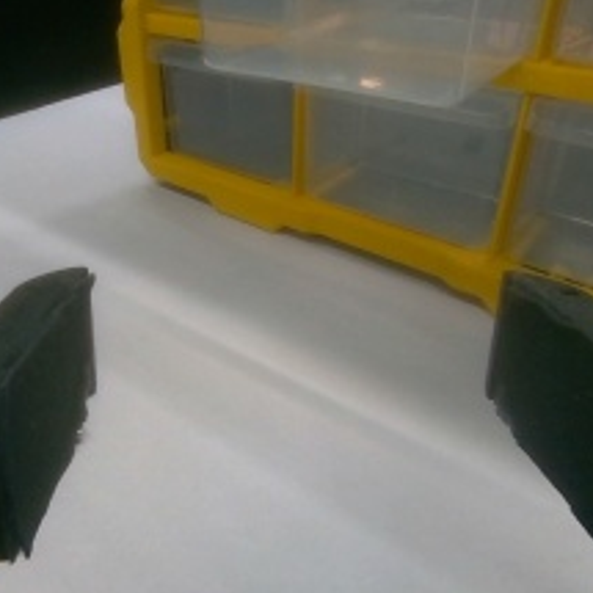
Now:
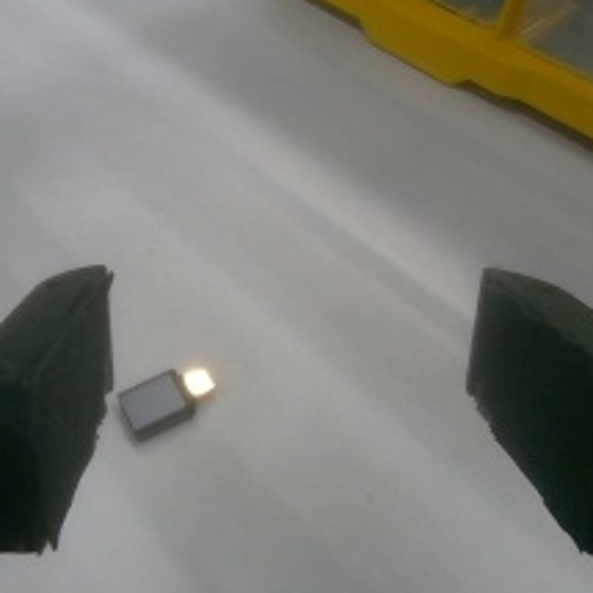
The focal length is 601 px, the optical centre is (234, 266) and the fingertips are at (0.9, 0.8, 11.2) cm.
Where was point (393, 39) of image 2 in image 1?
[231, 206]
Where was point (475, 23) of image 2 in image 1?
[282, 188]
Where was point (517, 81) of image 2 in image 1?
[313, 220]
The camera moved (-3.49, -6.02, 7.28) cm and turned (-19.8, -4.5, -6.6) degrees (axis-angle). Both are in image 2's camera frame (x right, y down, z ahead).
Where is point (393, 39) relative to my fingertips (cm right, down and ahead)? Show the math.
Same point in image 1: (231, 206)
Lens distortion: small
Corrected for the turn = (231, 206) rotated by (19.8, 4.5, 6.6) degrees = (301, -18)
Disparity in x = 301 - 393 = -92 px
Pixels from centre = 301 - 234 = 67 px
Depth = (focal length · move right - pixels from centre · move ahead) / disparity = (601 · (-3.49) - 67 · 7.28) / (-92) = (-2097.49 - 487.76) / (-92) = -2585.25 / (-92) = 28.1 cm
Right of the camera = (x - centre x) · depth / focal length = (393 - 234) · 28.1 / 601 = 7.4 cm
Down from the camera = (y - centre y) · depth / focal length = (39 - 266) · 28.1 / 601 = -10.6 cm
Offset = (right, down, depth) - fingertips = (7.4, -10.6, 28.1) - (0.9, 0.8, 11.2) = (6.5, -11.4, 16.9) cm
Between the fingers? no
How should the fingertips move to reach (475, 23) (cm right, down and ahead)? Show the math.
Same point in image 1: (282, 188)
Lens distortion: small
Corrected for the turn = (282, 188) rotated by (19.8, 4.5, 6.6) degrees = (361, -34)
Disparity in x = 361 - 475 = -114 px
Pixels from centre = 361 - 234 = 127 px
Depth = (focal length · move right - pixels from centre · move ahead) / disparity = (601 · (-3.49) - 127 · 7.28) / (-114) = (-2097.49 - 924.56) / (-114) = -3022.05 / (-114) = 26.5 cm
Right of the camera = (x - centre x) · depth / focal length = (475 - 234) · 26.5 / 601 = 10.6 cm
Down from the camera = (y - centre y) · depth / focal length = (23 - 266) · 26.5 / 601 = -10.7 cm
Offset = (right, down, depth) - fingertips = (10.6, -10.7, 26.5) - (0.9, 0.8, 11.2) = (9.7, -11.5, 15.3) cm
Between the fingers? no
